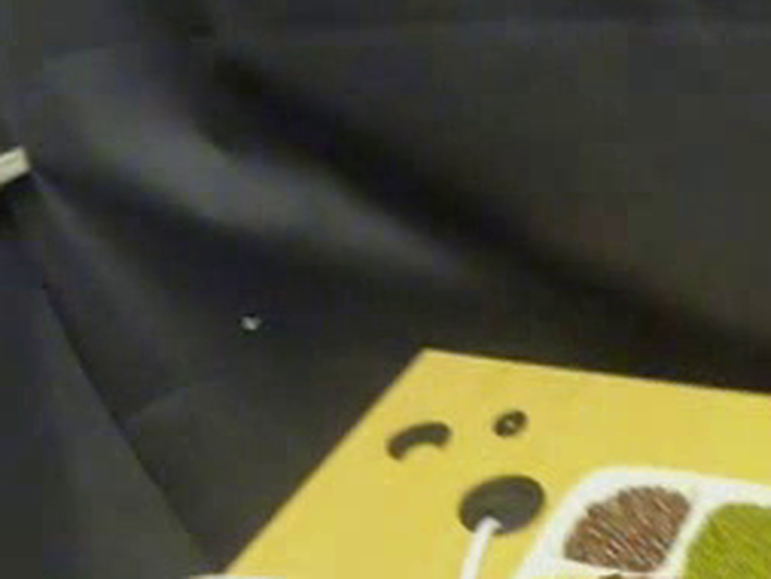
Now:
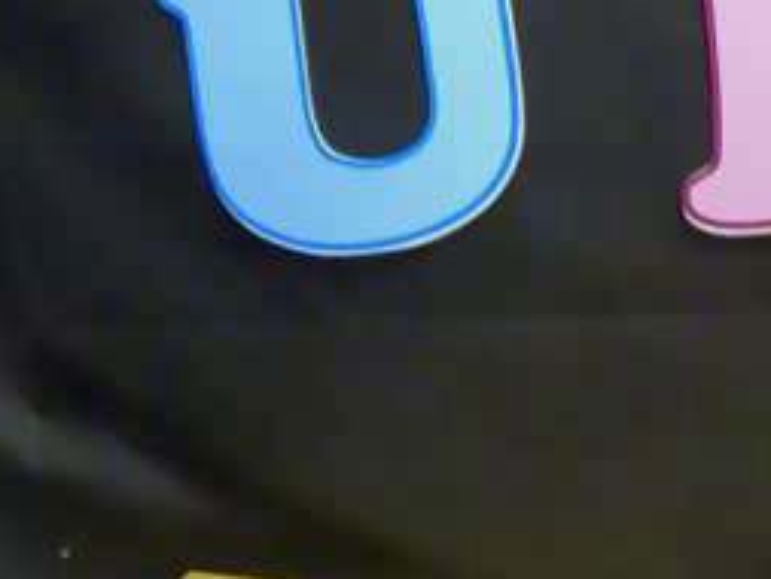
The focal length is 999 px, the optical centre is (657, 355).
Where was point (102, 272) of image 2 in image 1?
out of view
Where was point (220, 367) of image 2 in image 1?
[502, 90]
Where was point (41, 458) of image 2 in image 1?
[229, 213]
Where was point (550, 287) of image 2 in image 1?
out of view
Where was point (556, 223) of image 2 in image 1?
out of view
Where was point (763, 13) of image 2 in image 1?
out of view
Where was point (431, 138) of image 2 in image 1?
out of view
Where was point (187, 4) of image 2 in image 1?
out of view
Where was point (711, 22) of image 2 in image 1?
out of view
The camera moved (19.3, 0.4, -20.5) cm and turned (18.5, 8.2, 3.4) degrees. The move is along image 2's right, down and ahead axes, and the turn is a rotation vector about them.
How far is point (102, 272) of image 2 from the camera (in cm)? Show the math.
Match in image 1: out of view, so can't triangulate
Depth by eye ~ 82.1 cm
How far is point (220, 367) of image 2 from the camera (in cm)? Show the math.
Match in image 1: (502, 90)
Lens distortion: too large to triangulate
Depth by eye ~ 82.9 cm
